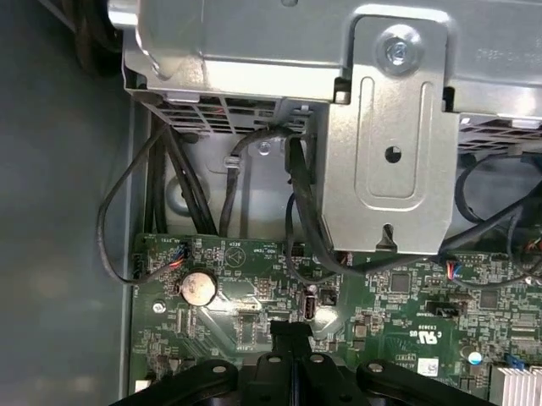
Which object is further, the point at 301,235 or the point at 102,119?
the point at 301,235

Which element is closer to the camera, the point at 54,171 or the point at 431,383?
the point at 431,383

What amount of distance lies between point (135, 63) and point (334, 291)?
16.1 centimetres

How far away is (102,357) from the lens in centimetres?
17.4

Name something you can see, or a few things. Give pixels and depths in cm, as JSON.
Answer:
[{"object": "board", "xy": [254, 303], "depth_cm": 20.6}, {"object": "metal drive cage", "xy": [389, 126], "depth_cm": 12.1}, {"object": "coin battery", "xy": [200, 288], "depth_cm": 19.8}]

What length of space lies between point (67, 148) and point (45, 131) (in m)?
0.01

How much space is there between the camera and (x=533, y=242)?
0.683ft

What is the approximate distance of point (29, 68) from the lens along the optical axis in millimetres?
105

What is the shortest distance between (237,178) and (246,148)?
0.02m

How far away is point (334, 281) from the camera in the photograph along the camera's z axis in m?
0.21

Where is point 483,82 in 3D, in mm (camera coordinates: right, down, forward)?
(79, -46, 123)

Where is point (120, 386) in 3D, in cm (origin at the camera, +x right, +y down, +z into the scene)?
(-9.0, 10.7, 19.8)

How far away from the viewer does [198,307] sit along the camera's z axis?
0.671 ft

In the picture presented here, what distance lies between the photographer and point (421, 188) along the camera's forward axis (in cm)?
12.2

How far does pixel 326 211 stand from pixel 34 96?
4.15 inches

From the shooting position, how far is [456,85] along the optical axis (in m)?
0.12

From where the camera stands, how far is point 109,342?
0.18 metres
